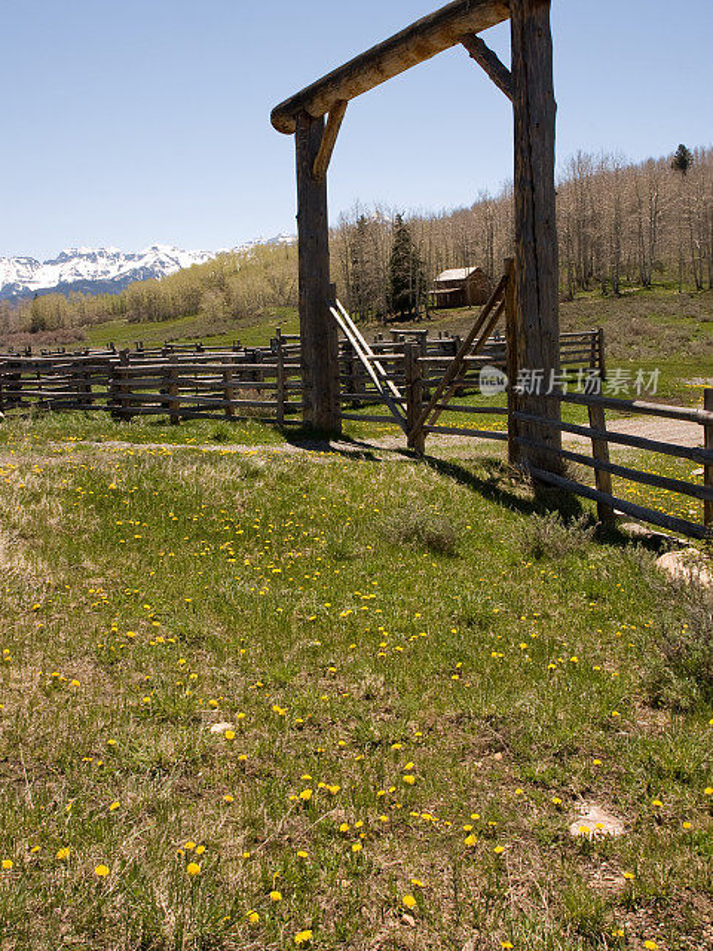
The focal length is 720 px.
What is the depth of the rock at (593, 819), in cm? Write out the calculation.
Edges: (570, 825), (624, 832)
Actual size ≈ 24.8 cm
Size in the image = sqrt((624 - 570)^2 + (832 - 825)^2) = 54 px
Distance from the camera = focal length * actual size / size in the image = 720 * 24.8 / 54 = 330.7 cm
